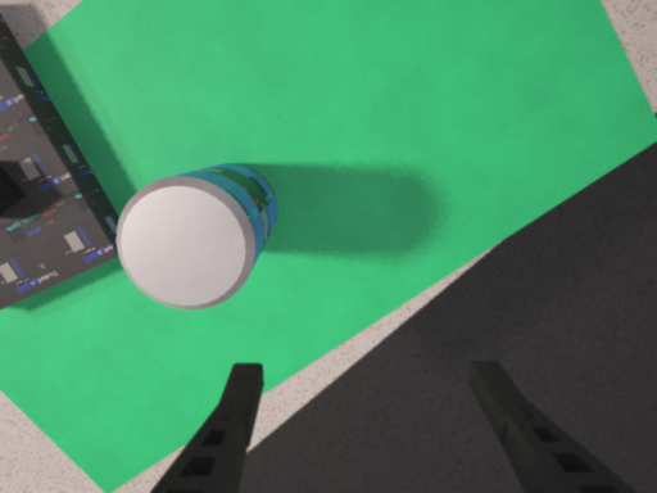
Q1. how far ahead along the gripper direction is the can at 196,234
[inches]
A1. 3 inches ahead.

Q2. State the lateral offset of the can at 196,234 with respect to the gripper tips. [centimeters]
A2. Maybe 7 centimeters left.

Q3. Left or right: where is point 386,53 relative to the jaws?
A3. I'd say right.

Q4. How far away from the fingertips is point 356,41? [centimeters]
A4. Looks like 24 centimeters.

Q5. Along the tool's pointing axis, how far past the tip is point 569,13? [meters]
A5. About 0.21 meters.

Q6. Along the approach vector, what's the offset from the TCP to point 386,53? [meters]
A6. 0.21 meters from the fingertips.

